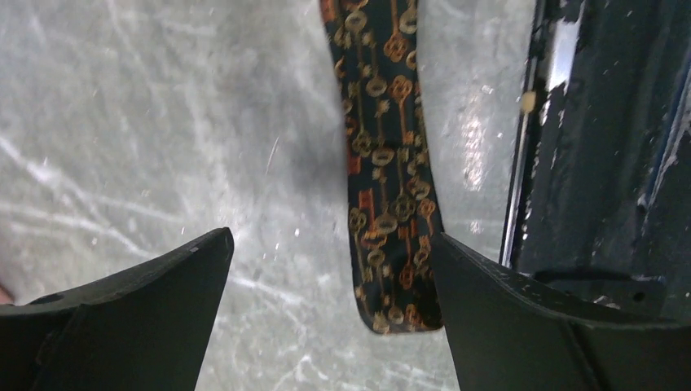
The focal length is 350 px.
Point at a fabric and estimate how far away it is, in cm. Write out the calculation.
Pixel: (394, 219)
Opposite edges: (348, 168), (429, 159)
Size in the image = √((429 - 348)² + (168 - 159)²) = 81 px
Real size ≈ 4.2 cm
Depth = focal length · real size / size in the image = 350 · 4.2 / 81 = 18.1 cm
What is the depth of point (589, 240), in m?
0.195
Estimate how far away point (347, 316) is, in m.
0.223
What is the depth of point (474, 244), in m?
0.202
